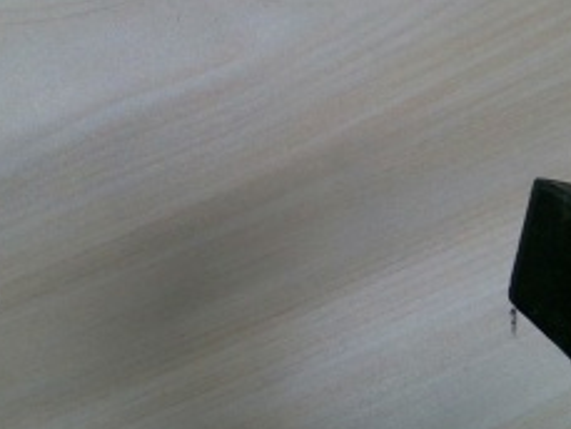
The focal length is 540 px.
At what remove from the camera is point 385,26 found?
6.78 inches

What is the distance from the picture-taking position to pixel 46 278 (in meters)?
0.15

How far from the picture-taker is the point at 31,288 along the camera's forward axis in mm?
145

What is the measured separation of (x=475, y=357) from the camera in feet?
0.55

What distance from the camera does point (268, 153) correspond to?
16.2 cm

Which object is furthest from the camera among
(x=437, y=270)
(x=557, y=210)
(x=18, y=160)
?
(x=437, y=270)

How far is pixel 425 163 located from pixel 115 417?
0.12 meters

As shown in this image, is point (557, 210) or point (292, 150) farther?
point (292, 150)

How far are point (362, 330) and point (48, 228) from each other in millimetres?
95

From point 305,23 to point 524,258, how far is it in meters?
0.10

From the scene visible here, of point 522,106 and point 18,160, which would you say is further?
point 522,106

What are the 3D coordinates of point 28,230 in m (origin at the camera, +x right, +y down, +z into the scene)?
(-0.073, 0.005, 0.146)

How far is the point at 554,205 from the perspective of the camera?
0.300 feet

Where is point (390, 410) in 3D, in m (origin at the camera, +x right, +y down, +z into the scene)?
(0.029, 0.056, 0.162)

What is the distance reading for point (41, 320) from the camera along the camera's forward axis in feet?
0.48

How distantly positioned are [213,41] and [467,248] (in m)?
0.10

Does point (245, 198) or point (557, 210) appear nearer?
point (557, 210)

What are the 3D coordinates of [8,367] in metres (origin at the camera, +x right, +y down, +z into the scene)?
(-0.077, 0.043, 0.143)

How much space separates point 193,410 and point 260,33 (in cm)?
11.3

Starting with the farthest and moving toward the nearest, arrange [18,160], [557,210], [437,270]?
[437,270]
[18,160]
[557,210]

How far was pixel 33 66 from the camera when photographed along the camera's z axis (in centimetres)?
15.0

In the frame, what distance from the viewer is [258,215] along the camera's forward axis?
160 mm

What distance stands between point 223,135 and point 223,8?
0.04 metres
